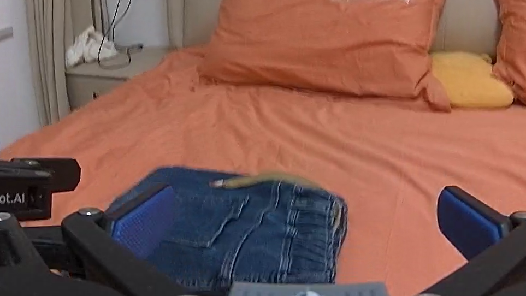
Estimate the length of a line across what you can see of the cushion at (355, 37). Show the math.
True size ≈ 61.7 cm
Opposite edges: (210, 39), (434, 37)
Size in pixels = √((434 − 210)² + (39 − 37)²) = 224 px
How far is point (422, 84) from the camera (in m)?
0.933
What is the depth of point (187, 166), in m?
0.695
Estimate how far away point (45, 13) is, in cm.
133.1
